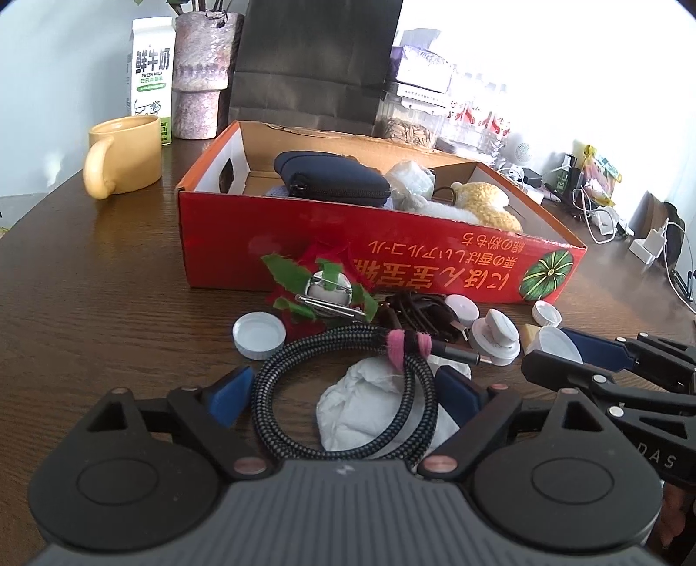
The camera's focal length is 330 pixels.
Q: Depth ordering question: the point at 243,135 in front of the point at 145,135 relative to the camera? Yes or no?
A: No
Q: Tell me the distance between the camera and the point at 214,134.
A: 50.5 centimetres
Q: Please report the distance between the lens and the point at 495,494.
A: 4.7 centimetres
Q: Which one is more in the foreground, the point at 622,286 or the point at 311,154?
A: The point at 311,154
